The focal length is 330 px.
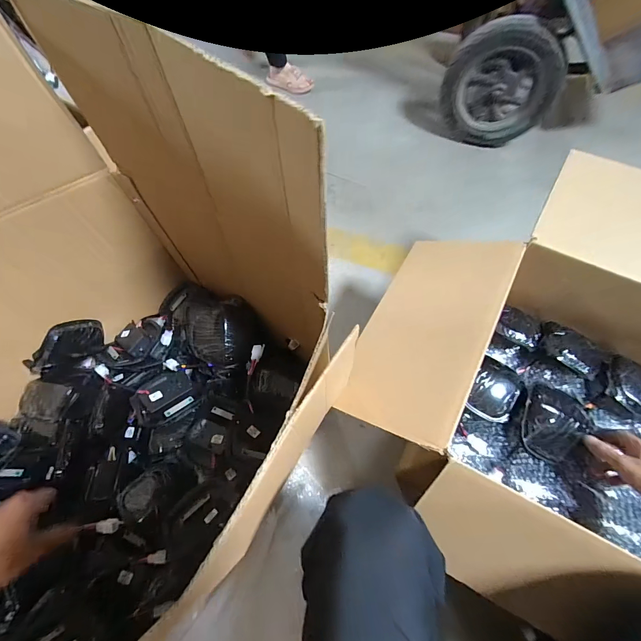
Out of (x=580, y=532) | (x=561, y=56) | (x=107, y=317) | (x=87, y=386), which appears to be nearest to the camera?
(x=580, y=532)

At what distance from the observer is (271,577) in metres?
0.651

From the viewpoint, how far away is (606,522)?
0.536 meters

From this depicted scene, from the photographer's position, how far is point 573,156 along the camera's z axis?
1417 mm

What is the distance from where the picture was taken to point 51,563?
1.751 feet

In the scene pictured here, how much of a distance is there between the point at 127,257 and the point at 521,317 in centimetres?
82.3

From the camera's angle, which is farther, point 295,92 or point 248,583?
point 295,92

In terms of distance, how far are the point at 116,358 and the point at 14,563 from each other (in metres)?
0.402

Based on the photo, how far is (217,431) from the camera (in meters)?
0.617

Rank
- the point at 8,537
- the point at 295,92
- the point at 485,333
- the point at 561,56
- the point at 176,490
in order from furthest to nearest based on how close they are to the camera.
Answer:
1. the point at 295,92
2. the point at 561,56
3. the point at 176,490
4. the point at 485,333
5. the point at 8,537

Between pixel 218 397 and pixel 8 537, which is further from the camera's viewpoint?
pixel 218 397

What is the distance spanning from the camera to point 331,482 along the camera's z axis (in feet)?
2.544

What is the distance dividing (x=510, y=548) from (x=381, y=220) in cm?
100.1

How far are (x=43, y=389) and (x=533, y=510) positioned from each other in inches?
31.54

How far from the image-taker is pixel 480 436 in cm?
60.8

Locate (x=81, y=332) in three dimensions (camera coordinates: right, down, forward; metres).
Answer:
(-0.469, 0.024, 0.641)

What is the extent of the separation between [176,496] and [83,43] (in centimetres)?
64.8

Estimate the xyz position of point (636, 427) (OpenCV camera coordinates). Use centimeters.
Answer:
(59.0, 20.0, 61.6)

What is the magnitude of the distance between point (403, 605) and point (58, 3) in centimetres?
66.3

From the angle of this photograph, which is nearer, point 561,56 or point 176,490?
point 176,490

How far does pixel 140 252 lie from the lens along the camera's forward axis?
0.684m

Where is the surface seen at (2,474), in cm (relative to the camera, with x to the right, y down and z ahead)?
(-56.4, 27.3, 58.4)

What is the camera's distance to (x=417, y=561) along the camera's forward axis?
12.49 inches
